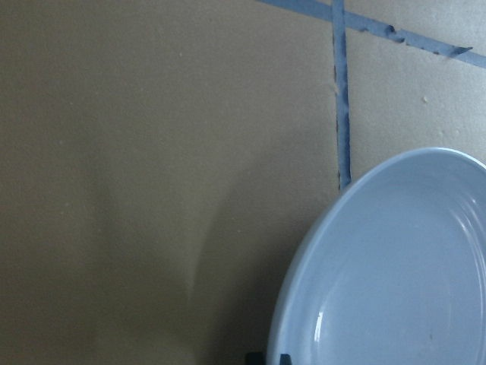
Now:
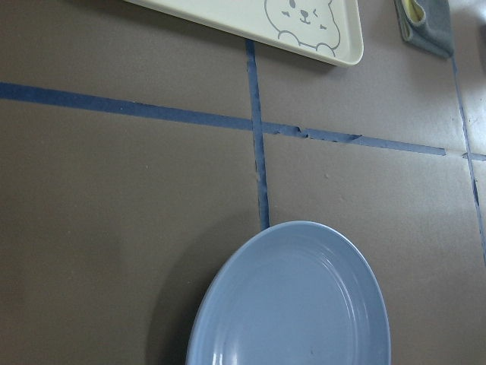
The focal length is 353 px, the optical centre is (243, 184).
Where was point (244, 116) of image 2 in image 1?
[321, 0]
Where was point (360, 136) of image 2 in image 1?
[467, 50]
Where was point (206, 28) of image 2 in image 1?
out of view
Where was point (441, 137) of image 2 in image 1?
out of view
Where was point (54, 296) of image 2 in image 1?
[38, 240]
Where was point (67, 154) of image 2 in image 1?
[57, 20]
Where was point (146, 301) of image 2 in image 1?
[179, 254]
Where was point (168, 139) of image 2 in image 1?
[214, 17]
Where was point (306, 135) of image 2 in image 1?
[401, 39]
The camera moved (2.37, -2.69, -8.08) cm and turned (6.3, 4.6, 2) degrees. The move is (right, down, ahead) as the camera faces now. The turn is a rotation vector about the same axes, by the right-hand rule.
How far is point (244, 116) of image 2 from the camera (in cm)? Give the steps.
In image 1: (321, 0)
Lens distortion: small
Corrected for the turn = (321, 0) rotated by (-6.3, -4.6, -2) degrees = (283, 47)
Disparity in y = 47 - 116 = -69 px
Pixels from centre = 47 - 184 = -137 px
Depth = (focal length * move down - pixels from centre * move ahead) / disparity = (353 * (-2.69) - (-137) * (-8.08)) / (-69) = (-949.57 - 1106.96) / (-69) = -2056.53 / (-69) = 29.8 cm
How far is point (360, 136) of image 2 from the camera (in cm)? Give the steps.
In image 1: (467, 50)
Lens distortion: small
Corrected for the turn = (467, 50) rotated by (-6.3, -4.6, -2) degrees = (419, 91)
Disparity in x = 419 - 360 = 59 px
Pixels from centre = 419 - 243 = 176 px
Depth = (focal length * move right - pixels from centre * move ahead) / disparity = (353 * 2.37 - 176 * (-8.08)) / 59 = (836.61 - (-1422.08)) / 59 = 2258.69 / 59 = 38.3 cm
